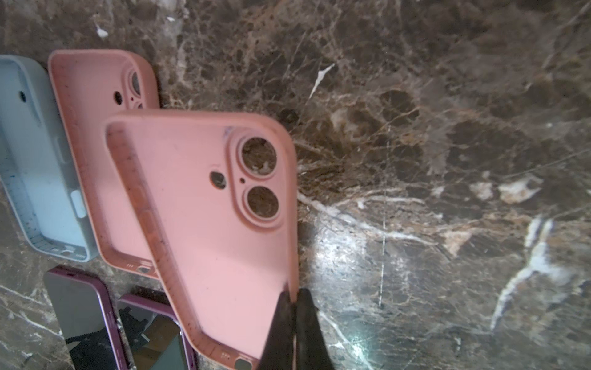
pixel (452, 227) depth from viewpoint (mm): 113
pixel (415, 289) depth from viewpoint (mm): 128
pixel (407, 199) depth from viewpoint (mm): 114
